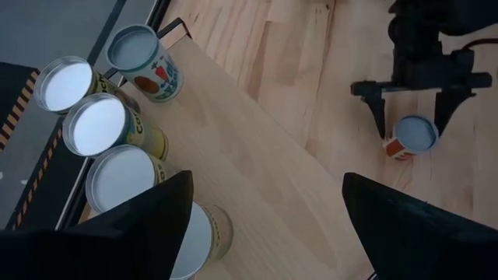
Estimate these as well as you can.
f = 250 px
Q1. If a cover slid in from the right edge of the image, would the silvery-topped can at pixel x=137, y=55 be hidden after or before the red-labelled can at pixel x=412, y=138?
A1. after

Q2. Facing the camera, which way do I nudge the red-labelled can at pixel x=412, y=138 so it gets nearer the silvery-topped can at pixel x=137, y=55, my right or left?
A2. right

